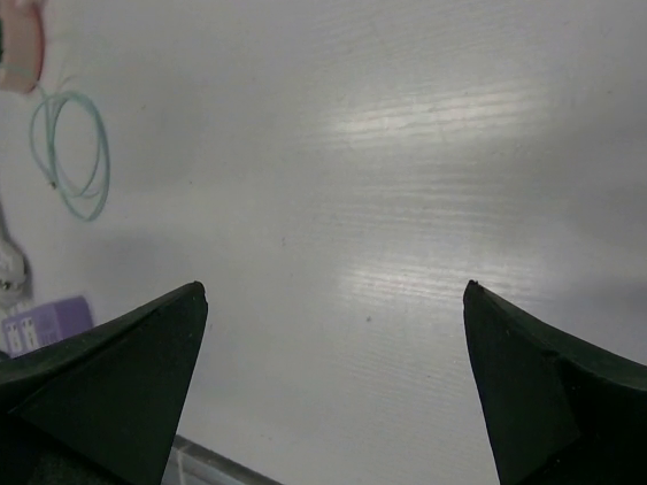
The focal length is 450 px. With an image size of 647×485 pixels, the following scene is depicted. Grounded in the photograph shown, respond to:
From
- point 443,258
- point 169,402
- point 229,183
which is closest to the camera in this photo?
point 169,402

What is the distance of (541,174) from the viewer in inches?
7.48

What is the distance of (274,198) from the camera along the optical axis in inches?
11.40

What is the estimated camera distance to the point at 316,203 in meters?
0.269

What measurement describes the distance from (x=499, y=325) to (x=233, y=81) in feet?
0.808

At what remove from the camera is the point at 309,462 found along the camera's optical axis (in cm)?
30.8

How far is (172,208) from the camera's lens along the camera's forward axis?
357 mm

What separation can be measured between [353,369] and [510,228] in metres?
0.128

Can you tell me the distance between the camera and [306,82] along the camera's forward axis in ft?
0.852

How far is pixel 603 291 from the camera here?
182 millimetres

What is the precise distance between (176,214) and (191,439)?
195mm

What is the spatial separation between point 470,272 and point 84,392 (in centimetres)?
17.6

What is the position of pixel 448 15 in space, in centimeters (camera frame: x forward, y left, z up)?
(20.4, -5.8, 10.5)

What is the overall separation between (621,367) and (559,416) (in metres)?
0.014

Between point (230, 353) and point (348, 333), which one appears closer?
point (348, 333)

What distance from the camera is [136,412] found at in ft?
0.342

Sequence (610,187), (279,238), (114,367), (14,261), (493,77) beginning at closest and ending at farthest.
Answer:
(114,367) → (610,187) → (493,77) → (279,238) → (14,261)

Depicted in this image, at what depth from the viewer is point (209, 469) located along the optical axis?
1.246ft

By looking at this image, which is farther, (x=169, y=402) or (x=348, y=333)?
(x=348, y=333)

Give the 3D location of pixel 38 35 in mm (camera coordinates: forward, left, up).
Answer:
(437, 270, 197)

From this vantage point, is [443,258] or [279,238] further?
[279,238]

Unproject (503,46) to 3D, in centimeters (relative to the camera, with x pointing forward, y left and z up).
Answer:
(19.1, -7.9, 8.6)

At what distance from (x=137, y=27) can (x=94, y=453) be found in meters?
0.347
